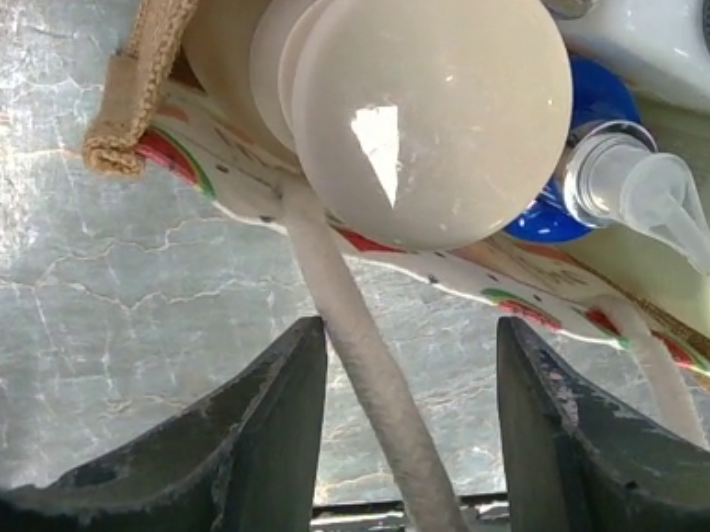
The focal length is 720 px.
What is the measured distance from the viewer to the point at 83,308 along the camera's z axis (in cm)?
32.2

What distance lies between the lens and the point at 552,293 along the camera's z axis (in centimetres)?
21.9

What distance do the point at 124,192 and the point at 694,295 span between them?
0.226 metres

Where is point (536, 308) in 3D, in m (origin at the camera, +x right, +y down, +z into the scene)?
(0.053, 0.012, 0.206)

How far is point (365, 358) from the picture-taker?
12.4cm

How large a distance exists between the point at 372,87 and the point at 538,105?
0.028 m

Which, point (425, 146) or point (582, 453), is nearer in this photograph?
point (582, 453)

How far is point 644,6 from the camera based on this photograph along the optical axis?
163 millimetres

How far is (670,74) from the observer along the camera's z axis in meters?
0.177

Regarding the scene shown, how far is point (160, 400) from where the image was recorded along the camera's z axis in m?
0.347

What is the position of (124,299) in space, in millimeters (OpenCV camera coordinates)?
(-100, 14, 325)

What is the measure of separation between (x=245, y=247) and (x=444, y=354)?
121 millimetres

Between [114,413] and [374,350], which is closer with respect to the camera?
[374,350]

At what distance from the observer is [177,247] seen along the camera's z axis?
323 millimetres

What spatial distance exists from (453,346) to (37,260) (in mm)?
201

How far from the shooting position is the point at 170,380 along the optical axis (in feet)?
1.130

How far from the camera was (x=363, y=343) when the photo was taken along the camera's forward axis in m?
0.125

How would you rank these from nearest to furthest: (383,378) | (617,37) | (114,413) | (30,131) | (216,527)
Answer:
(216,527) → (383,378) → (617,37) → (30,131) → (114,413)

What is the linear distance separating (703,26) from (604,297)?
93mm

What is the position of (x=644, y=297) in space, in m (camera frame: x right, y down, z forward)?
(0.093, 0.010, 0.223)

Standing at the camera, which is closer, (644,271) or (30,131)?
(644,271)

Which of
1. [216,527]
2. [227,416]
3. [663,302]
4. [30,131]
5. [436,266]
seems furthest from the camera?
[30,131]

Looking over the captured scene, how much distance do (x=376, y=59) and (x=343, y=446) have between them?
0.305 m
